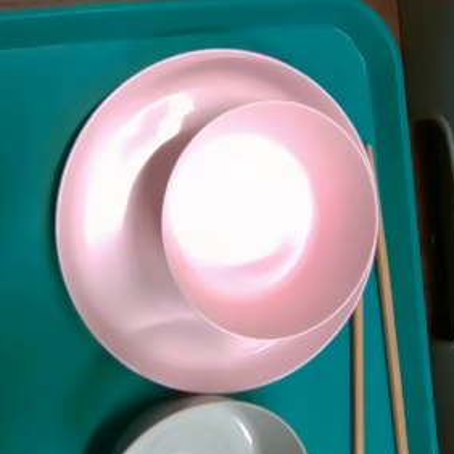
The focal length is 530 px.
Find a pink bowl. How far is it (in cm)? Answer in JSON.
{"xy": [271, 190], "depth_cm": 30.1}
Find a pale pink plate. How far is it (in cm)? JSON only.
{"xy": [153, 332], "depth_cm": 28.6}
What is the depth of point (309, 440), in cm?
34.5
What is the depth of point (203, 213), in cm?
28.9
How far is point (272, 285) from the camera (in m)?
0.306
